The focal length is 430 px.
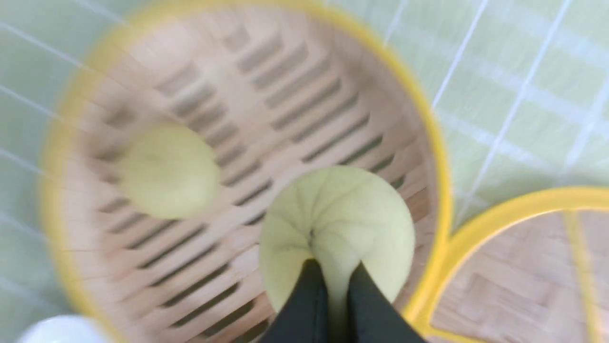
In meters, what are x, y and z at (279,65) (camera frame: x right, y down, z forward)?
(-0.022, -0.072, 0.273)

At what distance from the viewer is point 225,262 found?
275 mm

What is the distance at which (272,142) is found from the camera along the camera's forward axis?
10.93 inches

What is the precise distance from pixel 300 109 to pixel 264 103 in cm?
2.4

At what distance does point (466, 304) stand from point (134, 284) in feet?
0.689

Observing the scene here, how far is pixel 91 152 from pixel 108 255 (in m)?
0.064

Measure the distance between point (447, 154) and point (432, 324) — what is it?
0.114 m

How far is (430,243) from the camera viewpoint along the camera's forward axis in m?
0.255

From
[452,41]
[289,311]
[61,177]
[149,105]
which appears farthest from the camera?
[452,41]

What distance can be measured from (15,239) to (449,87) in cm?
33.7

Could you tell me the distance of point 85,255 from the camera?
0.257 metres

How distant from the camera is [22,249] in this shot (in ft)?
1.057

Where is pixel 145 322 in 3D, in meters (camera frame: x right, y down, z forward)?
(-0.106, 0.090, 0.273)

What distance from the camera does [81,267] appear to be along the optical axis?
25.6 cm

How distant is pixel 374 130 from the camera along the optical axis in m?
0.271

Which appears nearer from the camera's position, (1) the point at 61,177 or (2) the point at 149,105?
(1) the point at 61,177

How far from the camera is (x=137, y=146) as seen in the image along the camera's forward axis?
272 millimetres

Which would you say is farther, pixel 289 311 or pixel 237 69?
pixel 237 69

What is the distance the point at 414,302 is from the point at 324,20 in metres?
0.176

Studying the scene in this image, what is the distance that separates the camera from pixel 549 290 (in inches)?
10.35

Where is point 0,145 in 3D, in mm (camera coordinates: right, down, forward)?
(-238, -26, 329)

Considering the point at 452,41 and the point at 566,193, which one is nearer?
the point at 566,193

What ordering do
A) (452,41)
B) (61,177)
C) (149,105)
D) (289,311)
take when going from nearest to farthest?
(289,311), (61,177), (149,105), (452,41)
